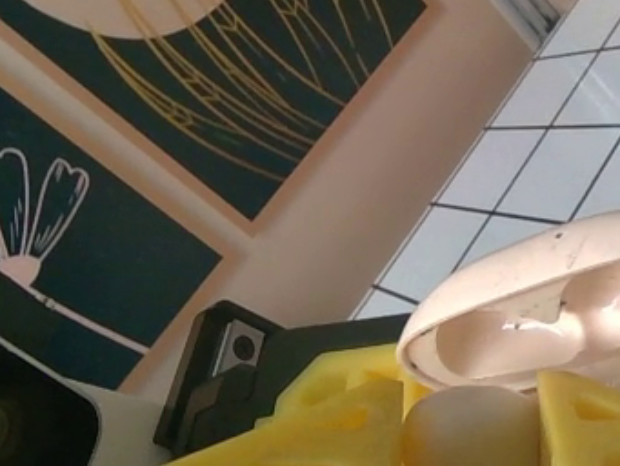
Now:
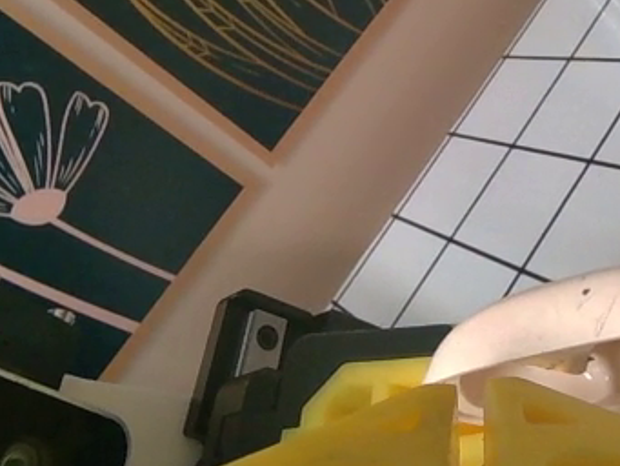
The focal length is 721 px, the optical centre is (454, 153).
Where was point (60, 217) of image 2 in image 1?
[33, 285]
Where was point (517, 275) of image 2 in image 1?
hidden
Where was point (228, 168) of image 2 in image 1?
[207, 237]
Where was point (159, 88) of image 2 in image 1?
[141, 156]
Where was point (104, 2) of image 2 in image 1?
[91, 72]
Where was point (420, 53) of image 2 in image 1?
[404, 126]
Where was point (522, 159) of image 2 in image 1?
[501, 225]
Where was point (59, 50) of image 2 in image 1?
[43, 117]
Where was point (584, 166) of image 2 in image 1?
hidden
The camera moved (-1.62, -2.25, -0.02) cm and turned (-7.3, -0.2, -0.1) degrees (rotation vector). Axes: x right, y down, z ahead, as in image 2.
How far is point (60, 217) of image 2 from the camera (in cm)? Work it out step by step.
Same point in image 1: (33, 285)
Lens distortion: small
Without the rotation = (33, 285) rotated by (7.3, 0.2, 0.1) degrees = (42, 191)
Parallax in y = 191 − 217 = -26 px
Pixels from centre = 191 − 153 = 38 px
Depth = (focal length × move down − pixels from centre × move ahead) ÷ parallax = (721 × (-2.25) − 38 × (-0.02)) ÷ (-26) = (-1622.25 − (-0.76)) ÷ (-26) = -1621.49 ÷ (-26) = 62.4 cm
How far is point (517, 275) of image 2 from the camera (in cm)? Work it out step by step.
Same point in image 1: hidden, so can't triangulate
Depth by eye ≈ 53.2 cm
